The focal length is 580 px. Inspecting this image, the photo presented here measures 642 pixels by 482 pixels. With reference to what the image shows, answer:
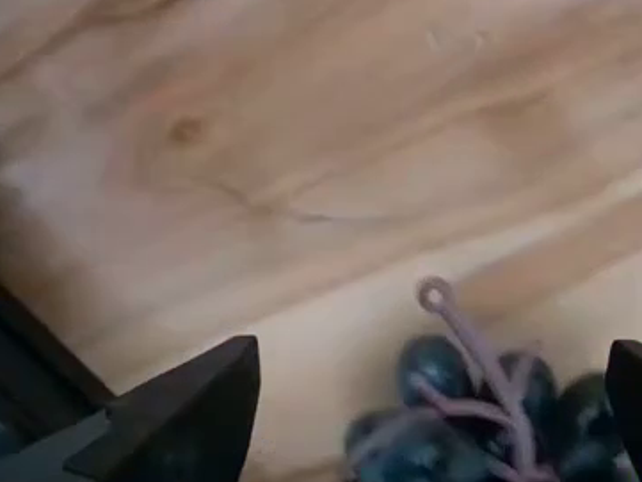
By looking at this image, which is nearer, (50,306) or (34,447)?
(34,447)

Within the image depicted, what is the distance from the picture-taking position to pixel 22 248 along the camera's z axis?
12.7 centimetres

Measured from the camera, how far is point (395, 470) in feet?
0.390

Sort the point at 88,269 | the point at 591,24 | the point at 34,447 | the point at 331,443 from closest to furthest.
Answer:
the point at 34,447
the point at 591,24
the point at 88,269
the point at 331,443

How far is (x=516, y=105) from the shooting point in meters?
0.113

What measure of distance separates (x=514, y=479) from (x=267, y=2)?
106mm

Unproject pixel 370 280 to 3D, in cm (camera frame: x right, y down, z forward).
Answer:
(1.2, 0.9, 13.2)

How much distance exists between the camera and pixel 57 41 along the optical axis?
0.108 meters

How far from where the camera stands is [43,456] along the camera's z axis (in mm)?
66

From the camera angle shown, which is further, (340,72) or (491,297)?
(491,297)

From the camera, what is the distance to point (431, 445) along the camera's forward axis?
0.378 feet

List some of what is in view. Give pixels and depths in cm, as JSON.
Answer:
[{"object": "grapes", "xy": [473, 454], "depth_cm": 11.6}]

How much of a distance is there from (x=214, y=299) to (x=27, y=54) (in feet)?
0.193

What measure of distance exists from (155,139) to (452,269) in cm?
6.9

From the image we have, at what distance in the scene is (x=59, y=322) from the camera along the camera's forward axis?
136mm

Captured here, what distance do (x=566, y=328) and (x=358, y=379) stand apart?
55 millimetres

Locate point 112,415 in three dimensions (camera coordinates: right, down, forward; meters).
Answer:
(-0.026, 0.022, 0.076)

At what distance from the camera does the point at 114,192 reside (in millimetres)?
122
